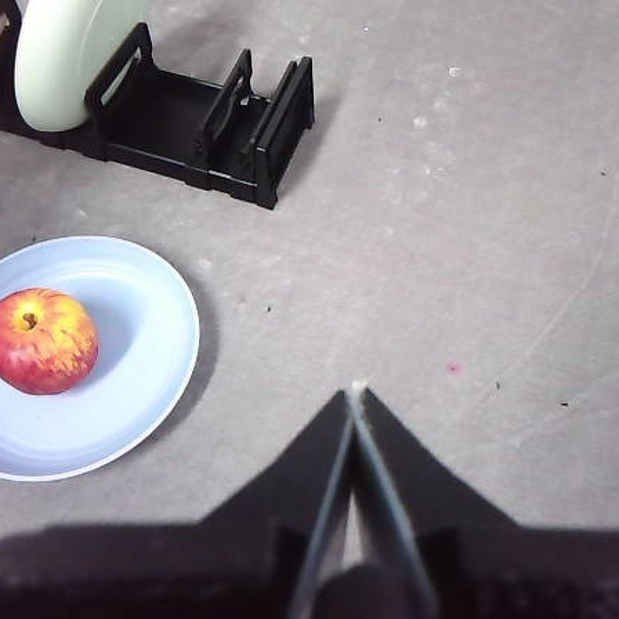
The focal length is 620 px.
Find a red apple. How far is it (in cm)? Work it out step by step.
Pixel: (35, 341)
Opposite edges: (8, 295), (70, 387)
Size in pixels = sqrt((70 - 8)**2 + (387 - 295)**2) = 111 px
True size ~ 7.6 cm
Distance from the camera = focal length * true size / size in pixels = 620 * 7.6 / 111 = 42.5 cm
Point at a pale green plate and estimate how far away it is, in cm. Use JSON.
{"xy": [76, 26], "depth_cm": 46.7}
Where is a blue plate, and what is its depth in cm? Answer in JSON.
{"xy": [138, 343], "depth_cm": 50.2}
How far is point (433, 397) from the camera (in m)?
0.49
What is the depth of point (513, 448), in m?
0.47
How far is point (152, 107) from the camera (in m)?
0.61
